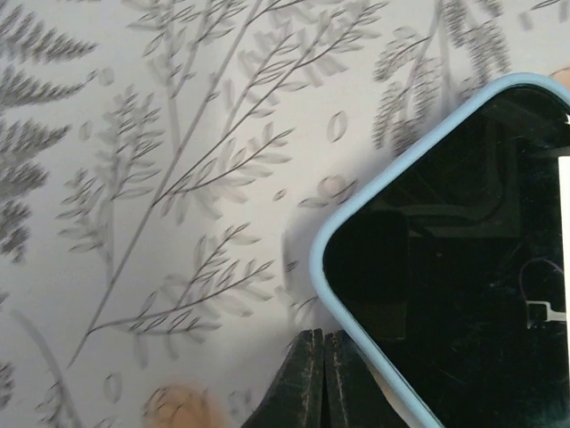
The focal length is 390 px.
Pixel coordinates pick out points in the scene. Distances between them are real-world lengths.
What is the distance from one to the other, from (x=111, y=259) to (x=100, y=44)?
63 millimetres

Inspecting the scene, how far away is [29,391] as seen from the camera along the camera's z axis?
4.30 inches

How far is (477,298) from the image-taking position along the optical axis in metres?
0.087

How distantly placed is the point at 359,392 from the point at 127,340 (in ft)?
0.231

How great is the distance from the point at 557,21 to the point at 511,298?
7.6 cm

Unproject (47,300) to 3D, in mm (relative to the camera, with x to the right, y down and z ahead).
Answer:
(-65, 24, 111)

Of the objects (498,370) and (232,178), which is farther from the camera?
(232,178)

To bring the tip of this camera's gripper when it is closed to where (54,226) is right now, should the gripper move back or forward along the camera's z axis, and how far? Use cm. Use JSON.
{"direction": "forward", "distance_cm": 1.8}

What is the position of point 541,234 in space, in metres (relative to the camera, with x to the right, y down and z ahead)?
(0.061, 0.005, 0.086)

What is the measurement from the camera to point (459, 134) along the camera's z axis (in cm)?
9.1

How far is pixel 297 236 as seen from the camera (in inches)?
4.03

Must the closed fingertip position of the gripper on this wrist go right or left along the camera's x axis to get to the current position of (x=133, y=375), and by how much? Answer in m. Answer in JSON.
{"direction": "left", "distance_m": 0.050}

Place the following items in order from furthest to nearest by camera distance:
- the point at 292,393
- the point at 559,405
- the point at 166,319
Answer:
the point at 166,319, the point at 559,405, the point at 292,393

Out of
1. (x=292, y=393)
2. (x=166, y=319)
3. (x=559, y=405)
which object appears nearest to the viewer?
(x=292, y=393)

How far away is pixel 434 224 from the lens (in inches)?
3.55

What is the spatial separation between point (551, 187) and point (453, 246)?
0.090ft

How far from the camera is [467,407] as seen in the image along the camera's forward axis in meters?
0.086

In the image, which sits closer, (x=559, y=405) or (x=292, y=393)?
(x=292, y=393)

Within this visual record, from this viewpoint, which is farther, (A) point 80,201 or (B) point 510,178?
(A) point 80,201

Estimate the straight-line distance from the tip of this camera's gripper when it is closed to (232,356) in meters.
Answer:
0.025

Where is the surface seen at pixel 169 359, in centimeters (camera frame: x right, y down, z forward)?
(-3.0, 3.8, 10.4)

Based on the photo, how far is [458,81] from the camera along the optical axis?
100 millimetres

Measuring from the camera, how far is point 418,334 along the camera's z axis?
8.8 cm

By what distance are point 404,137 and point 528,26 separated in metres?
0.046

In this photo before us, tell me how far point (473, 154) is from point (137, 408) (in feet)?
0.353

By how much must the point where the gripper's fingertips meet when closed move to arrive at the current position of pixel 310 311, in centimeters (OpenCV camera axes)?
(-0.3, -0.9, 0.5)

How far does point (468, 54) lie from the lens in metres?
0.100
